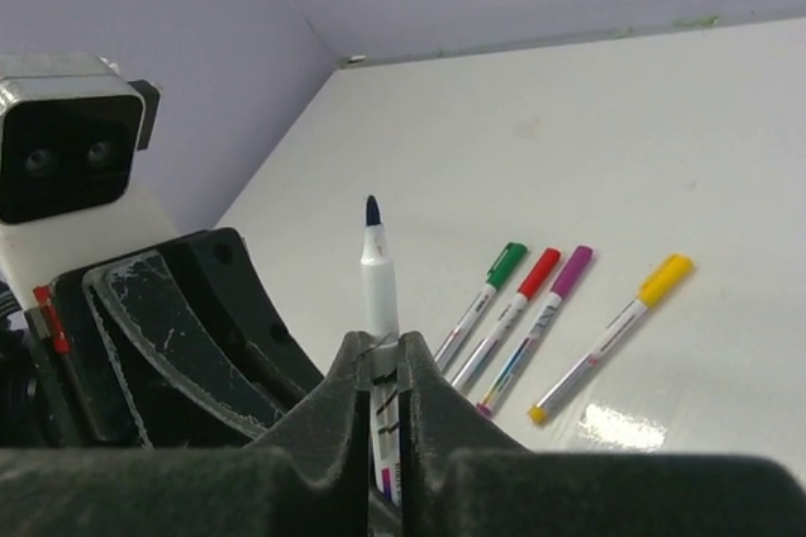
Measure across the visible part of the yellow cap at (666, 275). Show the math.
Real span: about 3.9 cm
Endpoints: (642, 300), (686, 257)
Span in pixels = sqrt((686 - 642)^2 + (300 - 257)^2) = 62 px
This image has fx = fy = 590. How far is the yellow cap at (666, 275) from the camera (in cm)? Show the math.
Depth = focal length * real span / span in pixels = 590 * 3.9 / 62 = 37.1 cm
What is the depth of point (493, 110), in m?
0.583
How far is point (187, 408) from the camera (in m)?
0.170
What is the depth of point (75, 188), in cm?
17.5
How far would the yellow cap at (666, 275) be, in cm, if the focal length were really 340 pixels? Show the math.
Depth = focal length * real span / span in pixels = 340 * 3.9 / 62 = 21.4 cm
